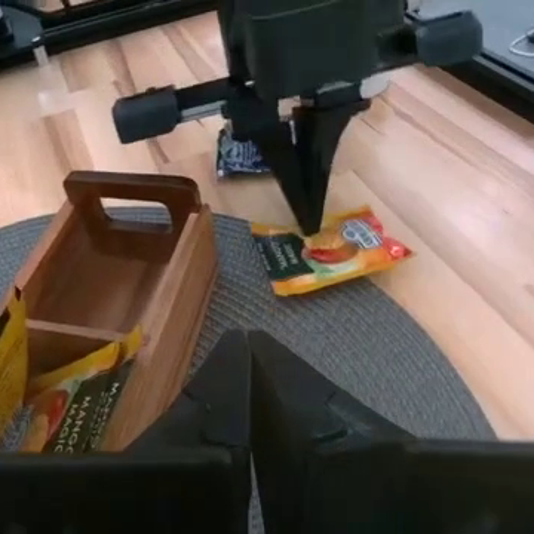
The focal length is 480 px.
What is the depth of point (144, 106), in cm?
23.8
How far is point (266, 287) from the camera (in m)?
0.260
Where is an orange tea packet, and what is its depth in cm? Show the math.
Location: (312, 261)
Edge pixels: (262, 261), (395, 240)
Span in pixels = sqrt((395 - 262)**2 + (261 - 240)**2) = 135 px
Actual span ~ 7.2 cm
Distance = focal length * actual span / span in pixels = 480 * 7.2 / 135 = 25.6 cm
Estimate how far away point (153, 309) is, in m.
0.197
